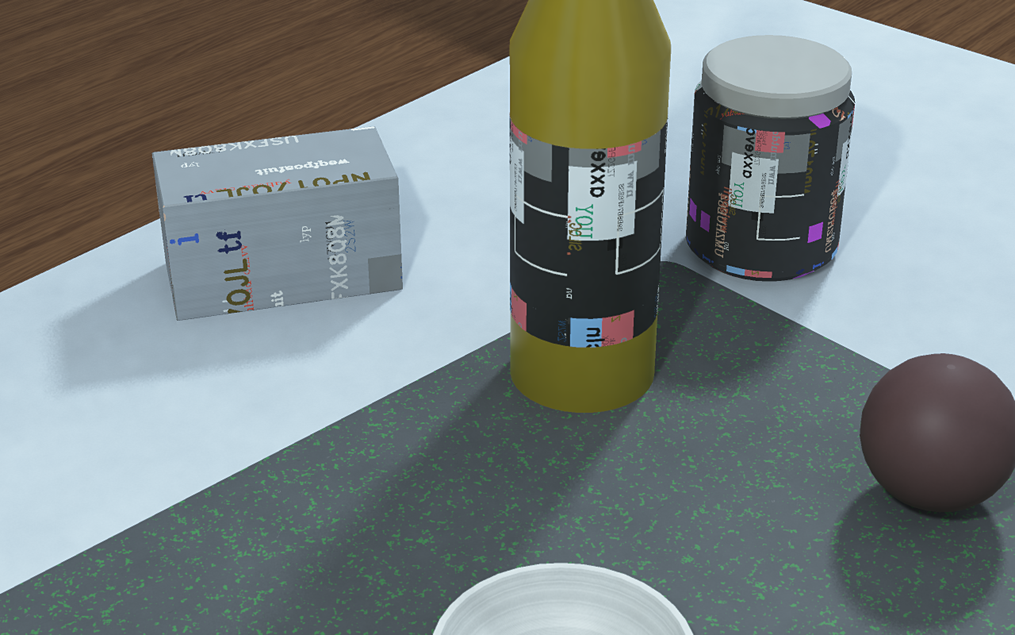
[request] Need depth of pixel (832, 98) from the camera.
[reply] 93.9 centimetres
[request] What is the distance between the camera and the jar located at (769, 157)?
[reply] 94.5 centimetres
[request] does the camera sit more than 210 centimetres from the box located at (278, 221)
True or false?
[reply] false
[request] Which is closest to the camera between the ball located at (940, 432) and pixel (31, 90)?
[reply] the ball located at (940, 432)
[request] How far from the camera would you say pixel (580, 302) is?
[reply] 85.0 centimetres
